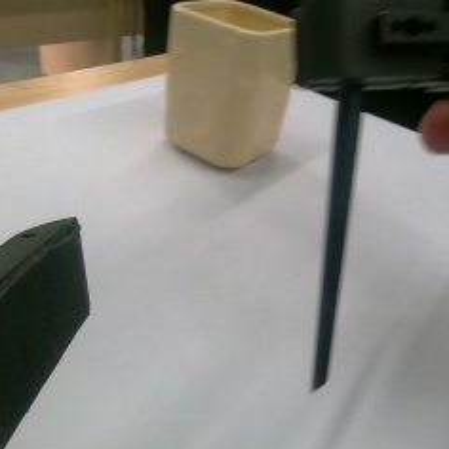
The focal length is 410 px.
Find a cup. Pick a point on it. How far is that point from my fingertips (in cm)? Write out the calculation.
Where the fingertips would meet: at (284, 235), depth ≈ 11.2 cm
Cup: at (231, 40), depth ≈ 27.8 cm
Ahead = object depth - fingertip depth = 27.8 - 11.2 = 16.6 cm
Right of the fingertips ≈ -2.1 cm
Down from the fingertips ≈ -12.9 cm
Distance = √(ahead² + right² + down²) = √(16.6² + (-2.1)² + (-12.9)²) = 21.1 cm
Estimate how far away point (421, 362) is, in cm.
22.5
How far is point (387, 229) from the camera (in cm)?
31.9
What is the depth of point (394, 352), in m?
0.23
